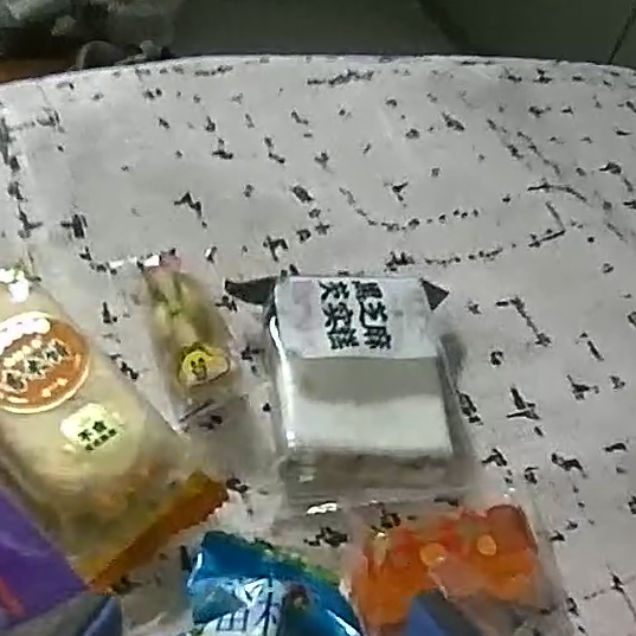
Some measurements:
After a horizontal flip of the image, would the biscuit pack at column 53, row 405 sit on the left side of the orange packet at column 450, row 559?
no
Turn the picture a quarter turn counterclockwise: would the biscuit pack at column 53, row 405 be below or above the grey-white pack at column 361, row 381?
below
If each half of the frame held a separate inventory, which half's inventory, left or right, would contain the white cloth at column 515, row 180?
right
